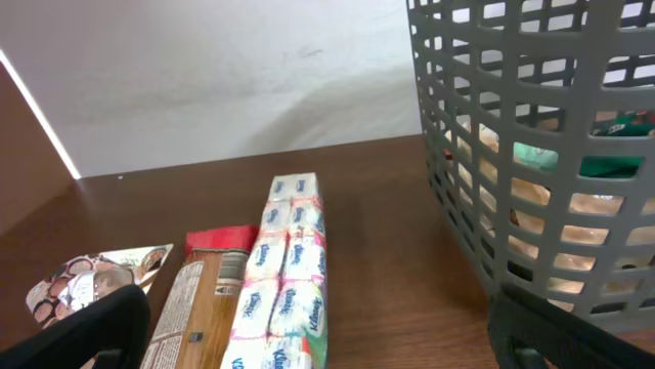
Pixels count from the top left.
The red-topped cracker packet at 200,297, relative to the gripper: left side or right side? Going by the photo, left.
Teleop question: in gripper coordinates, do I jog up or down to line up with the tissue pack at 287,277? In gripper coordinates, pointing straight at the tissue pack at 287,277 requires the gripper to move down.
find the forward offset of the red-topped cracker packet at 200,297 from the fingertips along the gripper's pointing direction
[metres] Looks like 0.152 metres.
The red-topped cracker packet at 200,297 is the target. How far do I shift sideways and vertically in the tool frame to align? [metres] It's 0.116 metres to the left and 0.149 metres down in the gripper's frame.
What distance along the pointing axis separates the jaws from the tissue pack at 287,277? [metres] I'd say 0.134 metres.
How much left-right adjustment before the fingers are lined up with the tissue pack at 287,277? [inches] 1.3 inches to the left or so.
